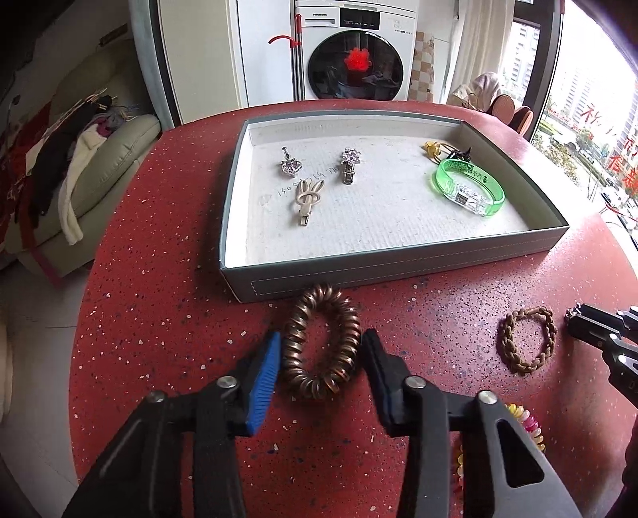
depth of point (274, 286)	13.0cm.
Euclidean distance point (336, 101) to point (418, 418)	46.5cm.
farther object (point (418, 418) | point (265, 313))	Point (265, 313).
